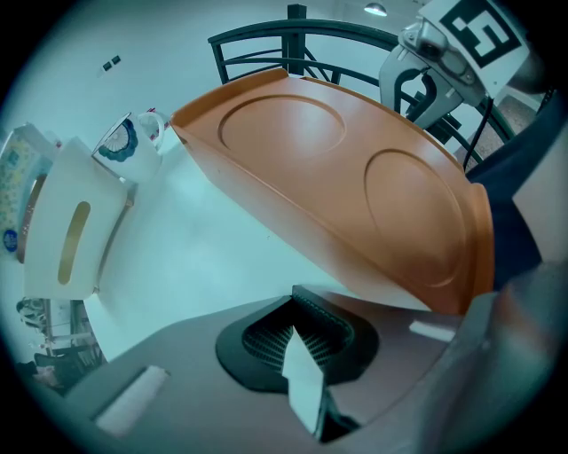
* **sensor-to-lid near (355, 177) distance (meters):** 0.056
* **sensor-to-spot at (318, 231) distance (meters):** 0.054
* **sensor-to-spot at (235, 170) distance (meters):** 0.060
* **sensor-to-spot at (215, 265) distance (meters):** 0.113
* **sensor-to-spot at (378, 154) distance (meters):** 0.063
